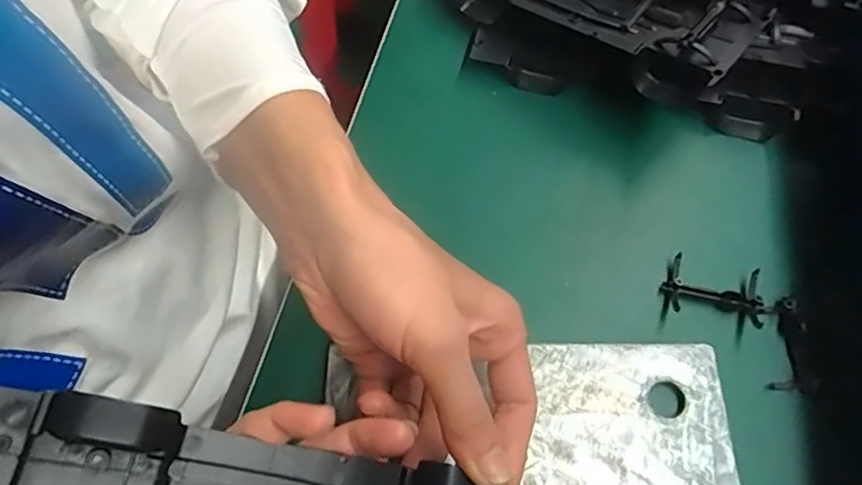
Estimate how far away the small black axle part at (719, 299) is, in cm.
32.0
